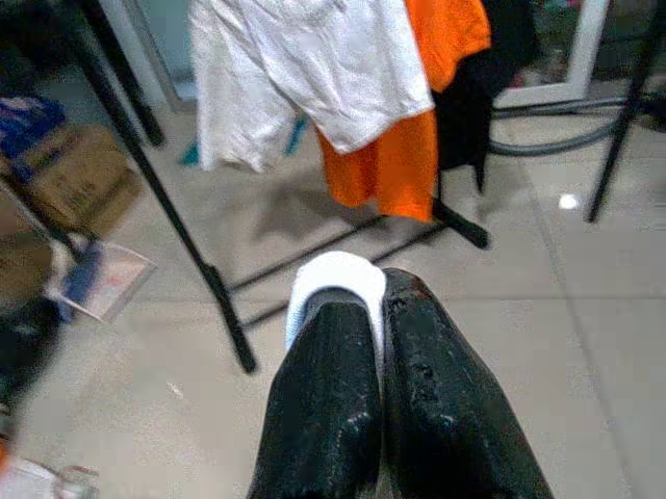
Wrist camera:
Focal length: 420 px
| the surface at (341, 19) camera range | 67.1 centimeters |
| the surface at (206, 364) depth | 96.6 centimeters |
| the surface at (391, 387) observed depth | 6.5 centimeters |
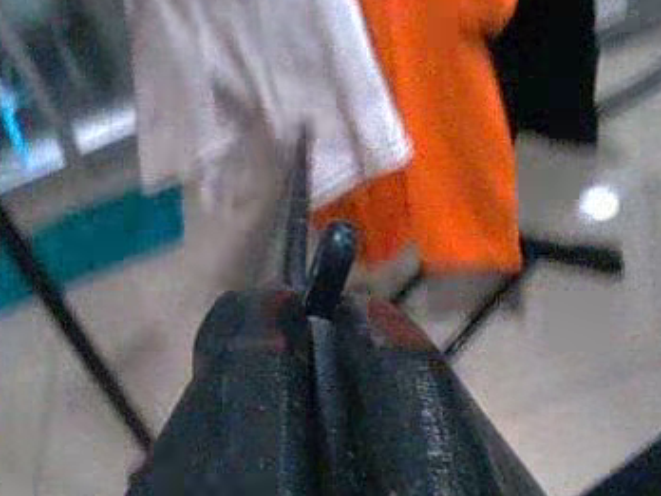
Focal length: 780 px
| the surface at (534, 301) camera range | 114.9 centimeters |
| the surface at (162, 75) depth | 82.3 centimeters |
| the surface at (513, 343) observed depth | 109.3 centimeters |
